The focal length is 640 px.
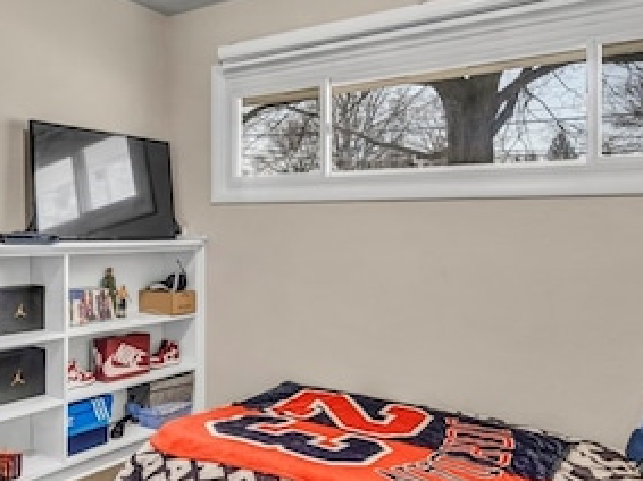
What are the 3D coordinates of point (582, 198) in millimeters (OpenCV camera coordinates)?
(1022, -178, 2901)

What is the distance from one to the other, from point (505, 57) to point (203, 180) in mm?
1719

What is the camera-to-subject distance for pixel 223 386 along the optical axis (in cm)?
374

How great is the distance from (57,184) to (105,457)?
1.45 m

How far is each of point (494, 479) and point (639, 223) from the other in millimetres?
1189

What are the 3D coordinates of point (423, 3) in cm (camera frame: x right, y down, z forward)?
(44, -110, 311)

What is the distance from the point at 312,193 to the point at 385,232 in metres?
0.44

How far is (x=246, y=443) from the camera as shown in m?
2.43

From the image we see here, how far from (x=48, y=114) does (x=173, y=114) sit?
0.91 meters

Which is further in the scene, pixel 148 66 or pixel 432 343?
pixel 148 66

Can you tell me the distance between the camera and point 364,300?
10.9 ft

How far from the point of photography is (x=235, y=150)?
369 centimetres

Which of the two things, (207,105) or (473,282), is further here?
(207,105)

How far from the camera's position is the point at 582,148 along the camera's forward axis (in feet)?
9.70

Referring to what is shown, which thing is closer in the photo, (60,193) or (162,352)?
(60,193)

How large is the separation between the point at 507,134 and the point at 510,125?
4 cm

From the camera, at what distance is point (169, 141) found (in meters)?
3.87

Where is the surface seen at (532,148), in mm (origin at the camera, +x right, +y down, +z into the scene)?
(879, -407, 3045)

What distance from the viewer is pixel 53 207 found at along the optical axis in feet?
9.97

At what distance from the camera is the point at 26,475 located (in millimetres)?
2797

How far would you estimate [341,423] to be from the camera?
9.32 ft
